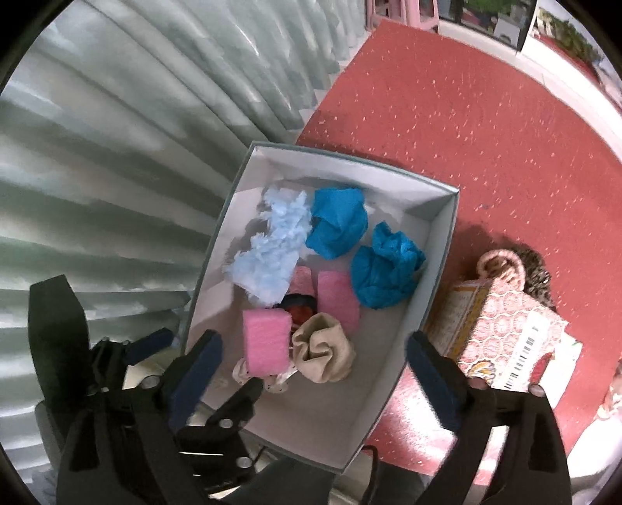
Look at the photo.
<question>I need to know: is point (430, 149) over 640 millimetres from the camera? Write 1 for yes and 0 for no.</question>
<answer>0</answer>
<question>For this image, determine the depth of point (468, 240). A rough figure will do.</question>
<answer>Maybe 246 millimetres.</answer>
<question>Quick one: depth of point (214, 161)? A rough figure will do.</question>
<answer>That's 633 millimetres.</answer>
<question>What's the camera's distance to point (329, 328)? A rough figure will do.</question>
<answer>214 millimetres or so.</answer>
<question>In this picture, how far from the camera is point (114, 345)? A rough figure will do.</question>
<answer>145 millimetres from the camera.</answer>
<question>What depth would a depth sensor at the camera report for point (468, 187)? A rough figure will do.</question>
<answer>Looks like 250 millimetres.</answer>
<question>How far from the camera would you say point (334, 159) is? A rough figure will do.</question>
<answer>Estimated at 201 millimetres.</answer>
